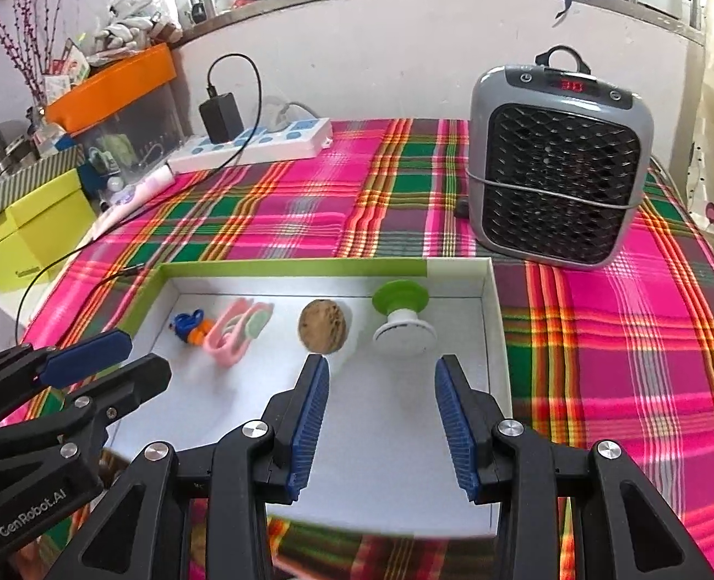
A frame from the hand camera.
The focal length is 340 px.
Q1. Say how far point x=185, y=465 is from the white tray at x=496, y=349. Tell me briefly.
A1. 14.5 centimetres or so.

Q2. Given point x=365, y=252 and point x=652, y=410, return the one farther from the camera. Tell me briefly.
A2. Point x=365, y=252 is the farther one.

Q3. Find the depth of point x=351, y=433. Tell me briefly.
A3. Roughly 16.6 centimetres from the viewpoint.

Q4. distance camera the white tray at x=496, y=349
Tell me briefly.
A4. Maybe 15.9 centimetres.

Q5. Estimate the distance from the camera to point x=388, y=269. Tell me briefly.
A5. Roughly 20.1 centimetres from the viewpoint.

Q6. Where along the depth axis is point x=185, y=465, counting from the camera? Tell me briefly.
A6. Depth: 6.9 centimetres.

Q7. Any idea how far point x=388, y=269 is from point x=365, y=252? Tell me briefly.
A7. Around 5.9 centimetres.

Q8. Please compare point x=228, y=223 and point x=382, y=541 and say which is nearer to the camera. Tell me briefly.
A8. Point x=382, y=541, it seems.

